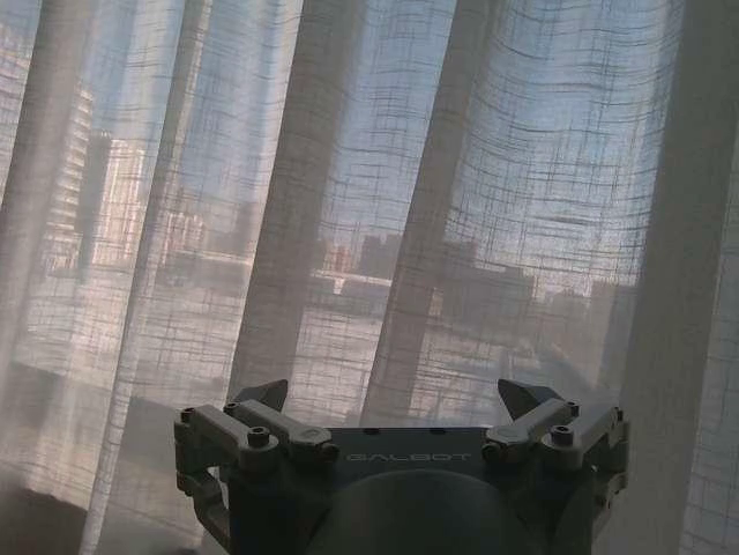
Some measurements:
Between the surface at (377, 295) and the surface at (117, 125), the one lying at greater depth is the surface at (117, 125).
The distance from the camera to the surface at (520, 31) minus the distance to the surface at (663, 352) comes out to 75 millimeters.
The camera is separated from the surface at (400, 156) by 450 millimeters.
In terms of distance to the camera, between the surface at (487, 334) and the surface at (379, 29) the larger belongs to the surface at (379, 29).
The actual distance between the surface at (379, 29) and the surface at (663, 352) is close to 392 millimeters.
Between the surface at (487, 334) and the surface at (400, 156), the distance is 192 millimeters.
